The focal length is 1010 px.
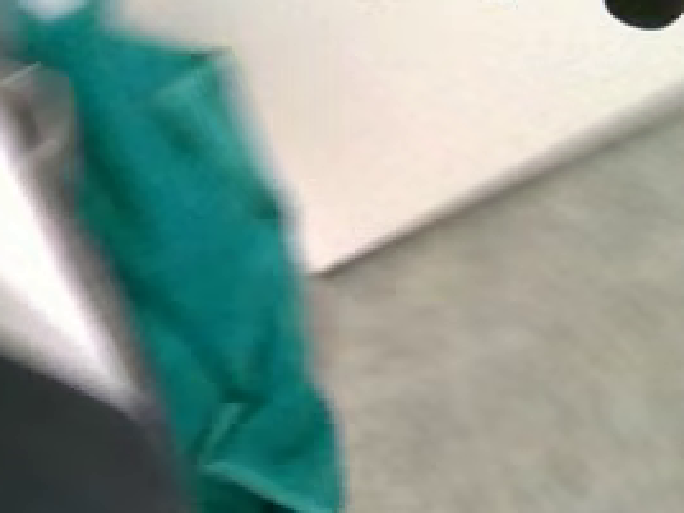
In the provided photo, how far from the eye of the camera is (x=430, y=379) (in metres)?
0.840

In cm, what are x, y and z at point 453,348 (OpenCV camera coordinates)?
(8.9, 7.7, 85.0)

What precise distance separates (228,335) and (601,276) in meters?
0.423

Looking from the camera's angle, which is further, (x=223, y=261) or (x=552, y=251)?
(x=552, y=251)

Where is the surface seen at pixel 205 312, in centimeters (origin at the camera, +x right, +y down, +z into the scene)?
(-6.7, 2.8, 49.2)

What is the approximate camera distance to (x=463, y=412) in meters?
0.807

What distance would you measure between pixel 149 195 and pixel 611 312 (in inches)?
17.56

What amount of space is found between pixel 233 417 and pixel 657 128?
547mm

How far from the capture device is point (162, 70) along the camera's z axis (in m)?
0.639

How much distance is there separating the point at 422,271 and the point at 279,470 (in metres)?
0.455

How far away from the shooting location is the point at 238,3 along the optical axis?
76.0cm

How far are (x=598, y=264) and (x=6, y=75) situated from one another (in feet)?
1.727

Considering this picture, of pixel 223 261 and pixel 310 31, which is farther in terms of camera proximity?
pixel 310 31

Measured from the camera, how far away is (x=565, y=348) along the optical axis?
80.8 centimetres

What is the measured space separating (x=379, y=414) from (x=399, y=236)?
0.584 ft

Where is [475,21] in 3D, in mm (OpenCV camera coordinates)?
(99, -178, 809)

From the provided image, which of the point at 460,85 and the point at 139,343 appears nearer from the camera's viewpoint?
the point at 139,343

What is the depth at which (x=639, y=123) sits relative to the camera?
0.908 m

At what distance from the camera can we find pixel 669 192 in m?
0.857

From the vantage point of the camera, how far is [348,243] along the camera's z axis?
926 millimetres

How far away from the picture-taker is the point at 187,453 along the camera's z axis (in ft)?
1.584
